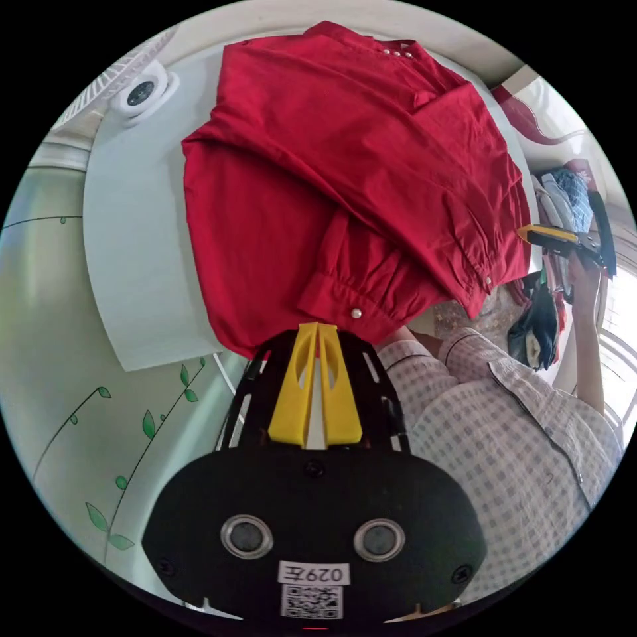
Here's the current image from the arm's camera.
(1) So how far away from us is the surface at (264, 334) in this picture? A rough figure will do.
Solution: About 21cm
